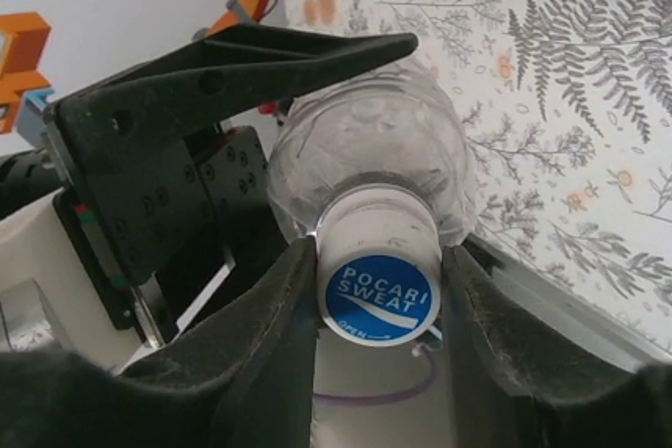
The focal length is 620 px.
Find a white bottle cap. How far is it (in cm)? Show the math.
Location: (378, 235)
Edge pixels: (379, 185), (379, 345)
Size in the image = 345 - 185 = 160 px
Real size ≈ 3.8 cm
Distance from the camera = focal length × real size / size in the image = 620 × 3.8 / 160 = 14.7 cm
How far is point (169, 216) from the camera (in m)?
0.208
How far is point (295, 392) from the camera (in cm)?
10.8
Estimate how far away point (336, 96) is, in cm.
20.3
